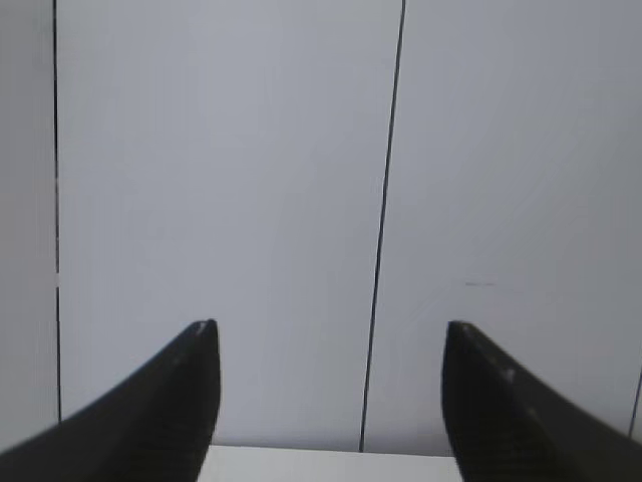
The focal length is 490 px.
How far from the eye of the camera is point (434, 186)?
60.8 centimetres

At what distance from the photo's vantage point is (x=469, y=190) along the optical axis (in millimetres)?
611

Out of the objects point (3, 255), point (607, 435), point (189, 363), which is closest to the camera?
point (607, 435)

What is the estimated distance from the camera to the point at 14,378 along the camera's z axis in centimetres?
53.3

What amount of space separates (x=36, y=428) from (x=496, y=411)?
0.643 metres

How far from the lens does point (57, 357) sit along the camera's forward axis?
615 mm

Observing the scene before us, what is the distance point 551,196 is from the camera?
619 millimetres

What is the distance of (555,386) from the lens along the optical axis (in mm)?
683

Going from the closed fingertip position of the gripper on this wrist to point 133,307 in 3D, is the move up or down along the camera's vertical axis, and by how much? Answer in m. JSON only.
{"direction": "down", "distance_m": 0.068}

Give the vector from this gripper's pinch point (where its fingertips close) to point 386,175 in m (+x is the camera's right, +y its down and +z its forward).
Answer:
(0.077, -0.095, 0.478)

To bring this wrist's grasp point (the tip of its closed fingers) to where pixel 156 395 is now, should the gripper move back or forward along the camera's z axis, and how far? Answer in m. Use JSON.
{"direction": "back", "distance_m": 0.036}

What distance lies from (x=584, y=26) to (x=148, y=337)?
2.106 ft

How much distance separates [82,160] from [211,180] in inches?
5.76

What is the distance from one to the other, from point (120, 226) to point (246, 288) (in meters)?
0.167

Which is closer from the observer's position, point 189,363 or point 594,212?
point 189,363

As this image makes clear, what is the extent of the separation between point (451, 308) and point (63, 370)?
0.502 metres

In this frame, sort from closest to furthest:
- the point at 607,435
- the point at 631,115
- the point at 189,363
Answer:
the point at 607,435 → the point at 189,363 → the point at 631,115

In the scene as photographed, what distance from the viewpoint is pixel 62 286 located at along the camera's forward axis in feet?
1.982

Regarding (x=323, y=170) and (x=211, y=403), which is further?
(x=323, y=170)

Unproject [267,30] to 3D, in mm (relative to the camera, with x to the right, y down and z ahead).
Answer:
(-60, -218, 557)

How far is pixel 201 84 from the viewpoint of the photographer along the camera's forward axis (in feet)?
1.851

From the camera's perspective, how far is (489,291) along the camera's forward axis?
0.644 meters

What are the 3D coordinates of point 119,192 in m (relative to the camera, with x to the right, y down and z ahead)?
(-0.236, -0.038, 0.582)

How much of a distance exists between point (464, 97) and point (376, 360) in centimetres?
35.1

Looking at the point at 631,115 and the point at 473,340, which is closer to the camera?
the point at 473,340

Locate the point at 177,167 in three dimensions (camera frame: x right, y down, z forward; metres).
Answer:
(-0.169, -0.067, 0.581)

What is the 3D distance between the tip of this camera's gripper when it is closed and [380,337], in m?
0.547
